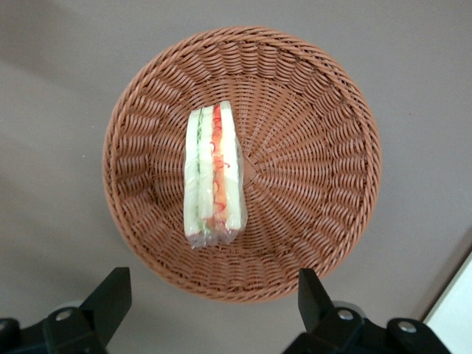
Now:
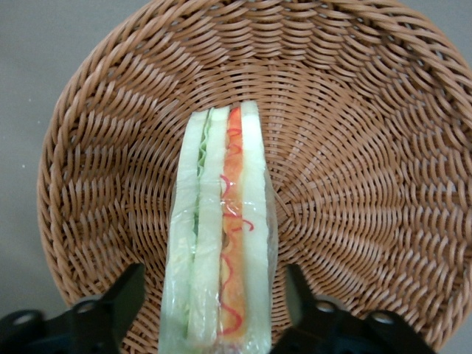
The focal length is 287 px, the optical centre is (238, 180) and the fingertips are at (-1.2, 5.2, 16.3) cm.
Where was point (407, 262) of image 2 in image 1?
[337, 196]
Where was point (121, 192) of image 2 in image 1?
[149, 167]
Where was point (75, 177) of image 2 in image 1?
[123, 154]
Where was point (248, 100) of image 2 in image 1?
[225, 100]
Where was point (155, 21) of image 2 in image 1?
[167, 60]
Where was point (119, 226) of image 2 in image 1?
[149, 189]
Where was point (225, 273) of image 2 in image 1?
[216, 187]
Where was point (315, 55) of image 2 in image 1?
[262, 70]
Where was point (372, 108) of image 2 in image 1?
[303, 99]
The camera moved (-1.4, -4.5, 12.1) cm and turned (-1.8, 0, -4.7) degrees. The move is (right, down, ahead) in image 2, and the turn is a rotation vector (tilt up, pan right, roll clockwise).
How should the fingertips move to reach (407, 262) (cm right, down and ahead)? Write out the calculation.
Match in image 1: (337, 196)
Lens distortion: small
Without the rotation = (337, 196) rotated by (1.8, 0, 4.7) degrees = (336, 195)
Parallax in x = 336 − 407 = -71 px
Pixels from centre = 336 − 238 = 98 px
Depth = (focal length × move right − pixels from centre × move ahead) ÷ parallax = (287 × (-1.4) − 98 × 12.1) ÷ (-71) = (-401.8 − 1185.8) ÷ (-71) = -1587.6 ÷ (-71) = 22.4 cm
Right of the camera ≈ 13.4 cm
Down from the camera ≈ 6.5 cm
Offset = (right, down, depth) − fingertips = (13.4, 6.5, 22.4) − (-1.2, 5.2, 16.3) = (14.6, 1.3, 6.1) cm
Between the fingers? no
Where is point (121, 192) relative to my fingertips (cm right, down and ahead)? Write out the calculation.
Match in image 1: (149, 167)
Lens distortion: small
Without the rotation = (149, 167) rotated by (1.8, 0, 4.7) degrees = (151, 151)
Parallax in y = 151 − 192 = -41 px
Pixels from centre = 151 − 180 = -29 px
Depth = (focal length × move down − pixels from centre × move ahead) ÷ parallax = (287 × (-4.5) − (-29) × 12.1) ÷ (-41) = (-1291.5 − (-350.9)) ÷ (-41) = -940.6 ÷ (-41) = 22.9 cm
Right of the camera = (x − centre x) × depth ÷ focal length = (121 − 238) × 22.9 ÷ 287 = -9.3 cm
Down from the camera = (y − centre y) × depth ÷ focal length = (192 − 180) × 22.9 ÷ 287 = 1.0 cm
Offset = (right, down, depth) − fingertips = (-9.3, 1.0, 22.9) − (-1.2, 5.2, 16.3) = (-8.1, -4.2, 6.6) cm
Between the fingers? no
